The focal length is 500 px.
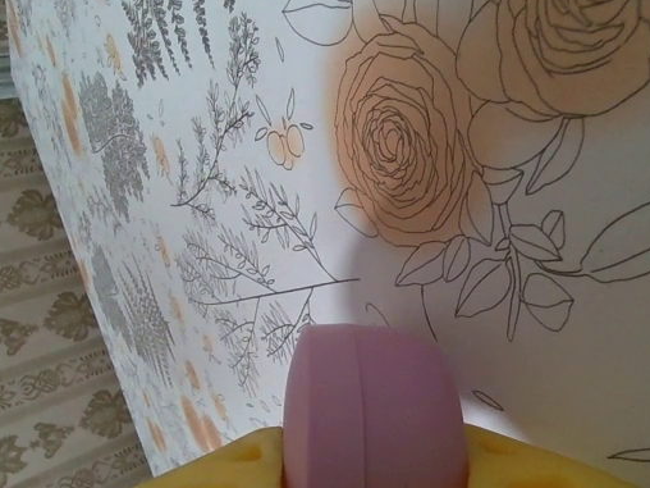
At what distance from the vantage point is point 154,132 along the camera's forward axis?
0.739 ft

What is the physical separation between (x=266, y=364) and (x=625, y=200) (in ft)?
0.492

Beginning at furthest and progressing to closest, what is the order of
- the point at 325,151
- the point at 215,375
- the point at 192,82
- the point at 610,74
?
the point at 215,375, the point at 192,82, the point at 325,151, the point at 610,74

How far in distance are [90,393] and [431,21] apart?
73.6 cm

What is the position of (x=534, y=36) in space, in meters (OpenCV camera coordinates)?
(0.029, -0.029, 0.068)

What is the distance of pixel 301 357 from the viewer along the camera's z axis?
8.4 centimetres

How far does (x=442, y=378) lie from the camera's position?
8.1 centimetres

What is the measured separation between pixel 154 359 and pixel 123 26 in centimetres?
24.8

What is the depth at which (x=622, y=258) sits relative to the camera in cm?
6.6

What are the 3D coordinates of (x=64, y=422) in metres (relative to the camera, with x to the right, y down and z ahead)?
(-0.343, 0.235, 0.673)

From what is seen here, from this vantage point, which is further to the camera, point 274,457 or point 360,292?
point 360,292

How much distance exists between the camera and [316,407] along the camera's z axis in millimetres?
74

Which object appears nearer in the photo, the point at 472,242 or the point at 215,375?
the point at 472,242

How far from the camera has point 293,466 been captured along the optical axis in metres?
0.075

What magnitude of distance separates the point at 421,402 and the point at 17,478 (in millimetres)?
743

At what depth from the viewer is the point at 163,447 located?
49.1cm

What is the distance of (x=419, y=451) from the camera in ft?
0.238

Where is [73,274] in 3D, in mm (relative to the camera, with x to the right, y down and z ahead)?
(-341, 42, 701)

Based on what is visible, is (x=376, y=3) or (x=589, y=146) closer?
(x=589, y=146)

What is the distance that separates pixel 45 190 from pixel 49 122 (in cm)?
25.4

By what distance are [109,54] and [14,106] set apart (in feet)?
1.794

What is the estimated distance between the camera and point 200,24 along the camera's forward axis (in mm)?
157

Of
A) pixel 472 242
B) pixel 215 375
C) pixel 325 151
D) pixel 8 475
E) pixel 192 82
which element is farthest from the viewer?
pixel 8 475
